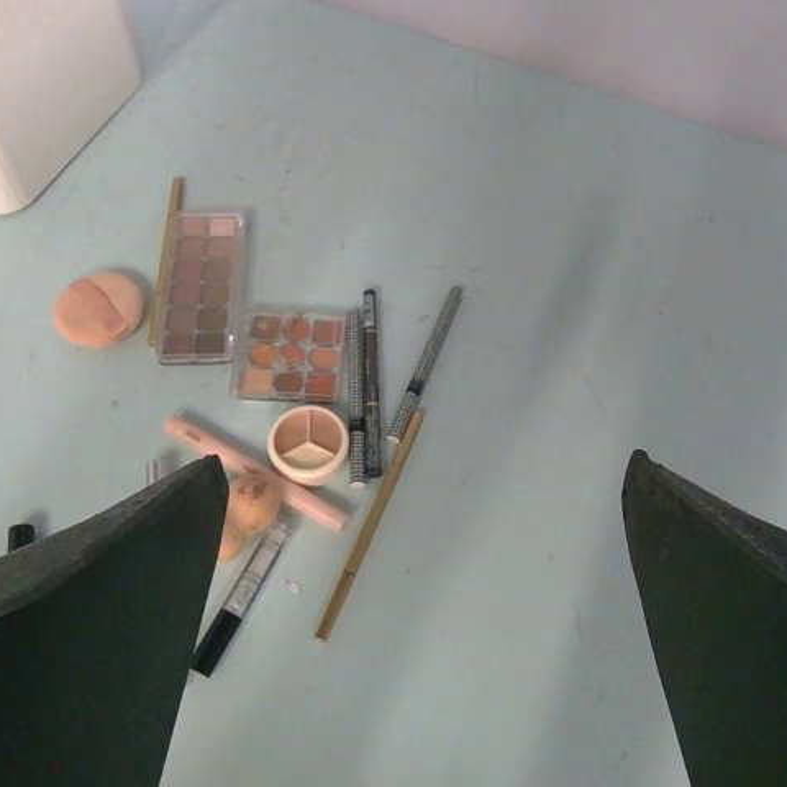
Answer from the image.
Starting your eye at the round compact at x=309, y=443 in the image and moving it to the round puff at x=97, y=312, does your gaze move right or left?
left

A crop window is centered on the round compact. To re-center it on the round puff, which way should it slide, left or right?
left

